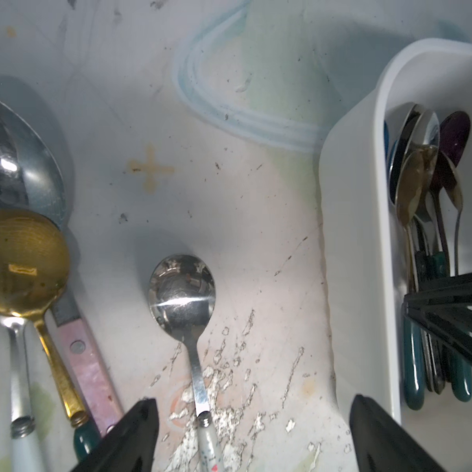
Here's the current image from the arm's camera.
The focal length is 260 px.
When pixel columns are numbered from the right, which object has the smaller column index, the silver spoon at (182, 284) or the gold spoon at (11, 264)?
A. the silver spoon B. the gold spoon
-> A. the silver spoon
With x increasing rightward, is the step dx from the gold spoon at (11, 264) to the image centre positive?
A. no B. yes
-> B. yes
